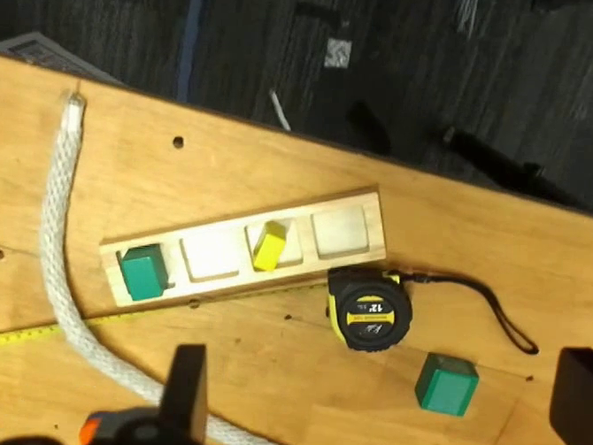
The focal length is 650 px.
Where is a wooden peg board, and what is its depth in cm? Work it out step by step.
Pixel: (335, 227)
Edge pixels: (107, 277), (382, 224)
Size in the image = sqrt((382 - 107)^2 + (277 - 224)^2) = 280 px
Real size: about 21.4 cm
Depth = focal length * real size / size in the image = 650 * 21.4 / 280 = 49.7 cm
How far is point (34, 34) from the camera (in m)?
1.268
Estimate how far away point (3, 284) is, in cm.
52.8
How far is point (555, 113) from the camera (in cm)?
130.4
